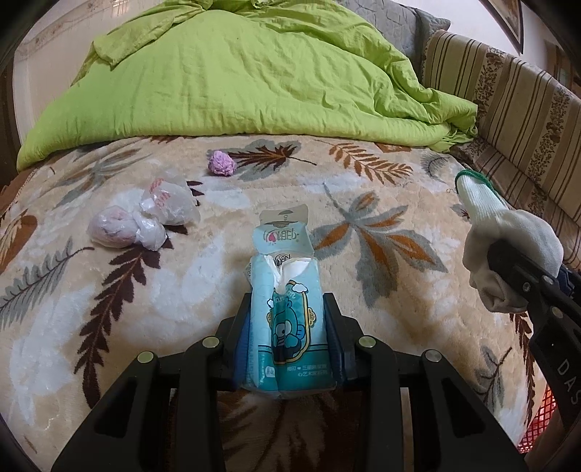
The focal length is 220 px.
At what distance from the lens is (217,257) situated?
0.164 metres

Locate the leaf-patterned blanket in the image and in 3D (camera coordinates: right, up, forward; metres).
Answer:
[399,225], at (0.121, 0.019, 0.224)

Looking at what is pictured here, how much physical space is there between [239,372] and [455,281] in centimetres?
20.5

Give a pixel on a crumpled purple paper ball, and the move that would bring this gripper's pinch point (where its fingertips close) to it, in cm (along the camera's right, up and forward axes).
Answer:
(220,163), offset (-7.8, 12.4, 10.5)

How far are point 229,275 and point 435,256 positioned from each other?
197mm

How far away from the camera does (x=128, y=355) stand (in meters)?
0.095

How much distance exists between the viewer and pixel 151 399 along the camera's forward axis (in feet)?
0.154

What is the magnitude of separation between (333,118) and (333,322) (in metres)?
0.402

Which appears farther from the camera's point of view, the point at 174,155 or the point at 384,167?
the point at 384,167

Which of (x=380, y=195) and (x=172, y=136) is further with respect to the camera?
(x=172, y=136)

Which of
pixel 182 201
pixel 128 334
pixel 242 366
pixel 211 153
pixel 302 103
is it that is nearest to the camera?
pixel 242 366

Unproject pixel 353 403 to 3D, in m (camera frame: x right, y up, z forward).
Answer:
(0.036, -0.089, 0.097)

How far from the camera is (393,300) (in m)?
0.154

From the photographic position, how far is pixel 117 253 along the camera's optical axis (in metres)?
0.142

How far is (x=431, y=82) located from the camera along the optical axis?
0.520 m

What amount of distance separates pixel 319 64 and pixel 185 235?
0.502 meters

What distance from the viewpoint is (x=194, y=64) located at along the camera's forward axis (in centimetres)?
29.5

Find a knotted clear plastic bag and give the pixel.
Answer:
(140, 221)

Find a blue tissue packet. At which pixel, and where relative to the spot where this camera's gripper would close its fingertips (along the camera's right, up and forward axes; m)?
[289, 327], offset (0.000, -0.004, -0.035)

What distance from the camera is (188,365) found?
6.2 cm

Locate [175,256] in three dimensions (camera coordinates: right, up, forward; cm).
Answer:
(-8.8, -1.1, 15.8)
